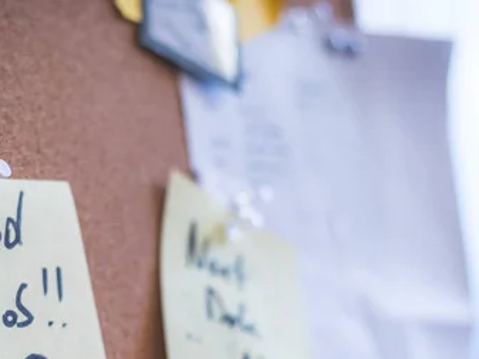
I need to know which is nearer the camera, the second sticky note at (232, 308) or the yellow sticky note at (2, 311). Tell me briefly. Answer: The yellow sticky note, I think.
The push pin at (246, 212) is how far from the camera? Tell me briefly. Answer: 13.4 in, roughly.
